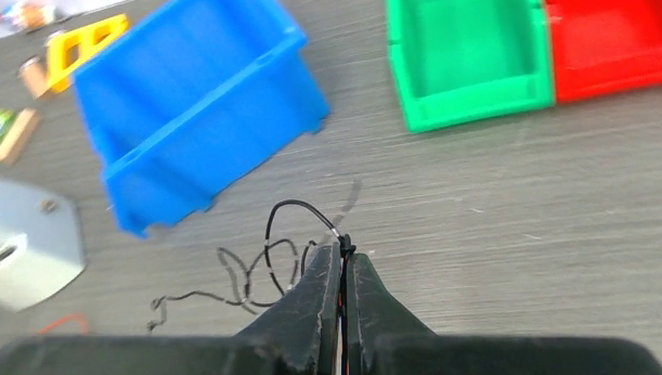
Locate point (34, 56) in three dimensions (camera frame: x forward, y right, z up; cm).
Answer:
(72.0, -44.1, 19.4)

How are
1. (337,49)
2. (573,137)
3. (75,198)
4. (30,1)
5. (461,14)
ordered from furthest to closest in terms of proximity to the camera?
(30,1)
(75,198)
(337,49)
(461,14)
(573,137)

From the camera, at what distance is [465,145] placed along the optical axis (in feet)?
1.357

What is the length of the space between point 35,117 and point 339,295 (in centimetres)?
68.1

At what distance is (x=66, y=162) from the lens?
59.3 centimetres

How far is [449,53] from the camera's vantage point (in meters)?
0.457

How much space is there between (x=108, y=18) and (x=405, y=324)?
0.711 m

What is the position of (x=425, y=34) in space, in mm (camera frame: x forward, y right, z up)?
(475, 96, 155)

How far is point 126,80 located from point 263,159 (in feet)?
0.535

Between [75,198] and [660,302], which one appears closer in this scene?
[660,302]

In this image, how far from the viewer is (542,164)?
382mm

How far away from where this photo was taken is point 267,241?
0.444m

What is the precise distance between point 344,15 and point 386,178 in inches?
8.53

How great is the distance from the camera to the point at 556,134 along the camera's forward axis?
0.388 meters

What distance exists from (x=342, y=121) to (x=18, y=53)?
57.3 cm

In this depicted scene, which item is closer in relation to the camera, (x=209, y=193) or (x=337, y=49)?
(x=209, y=193)

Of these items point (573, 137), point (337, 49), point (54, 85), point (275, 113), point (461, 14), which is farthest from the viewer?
point (54, 85)

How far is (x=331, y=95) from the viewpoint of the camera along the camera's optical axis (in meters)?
0.491

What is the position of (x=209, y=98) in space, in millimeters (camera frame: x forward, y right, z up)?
(387, -98, 72)

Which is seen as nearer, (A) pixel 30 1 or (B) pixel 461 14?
(B) pixel 461 14

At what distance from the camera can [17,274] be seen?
0.472 meters

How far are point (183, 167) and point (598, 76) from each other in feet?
1.163

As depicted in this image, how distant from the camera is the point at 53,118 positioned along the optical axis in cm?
64.1
